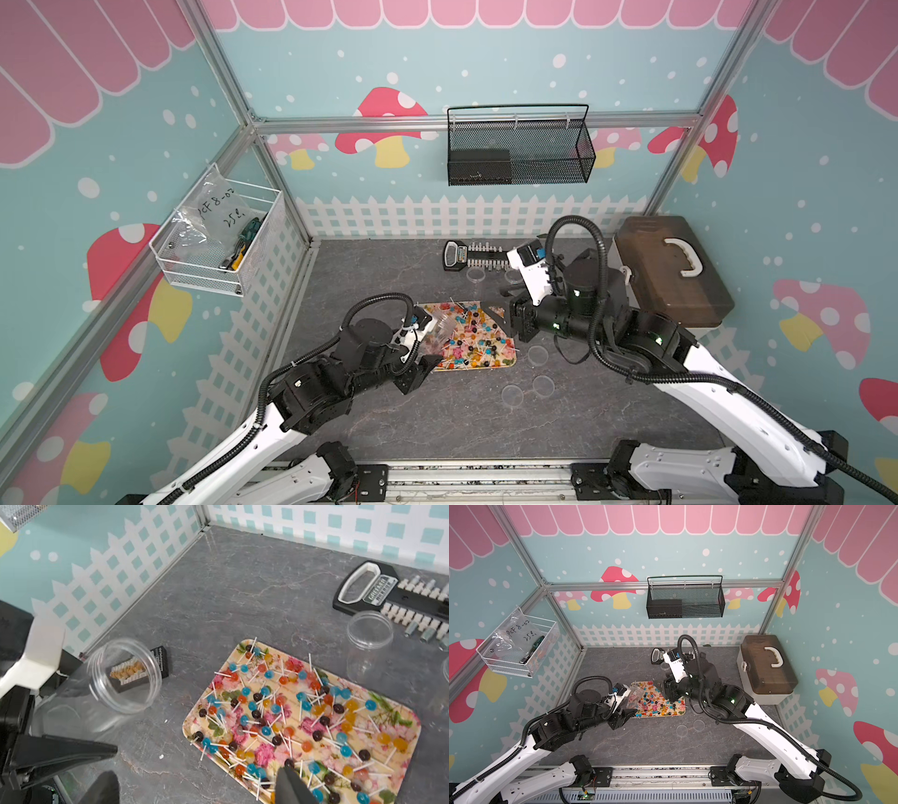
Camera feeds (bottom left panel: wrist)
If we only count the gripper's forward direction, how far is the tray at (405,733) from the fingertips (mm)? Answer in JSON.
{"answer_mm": 226}
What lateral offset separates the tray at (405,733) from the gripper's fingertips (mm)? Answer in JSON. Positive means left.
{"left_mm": -291}
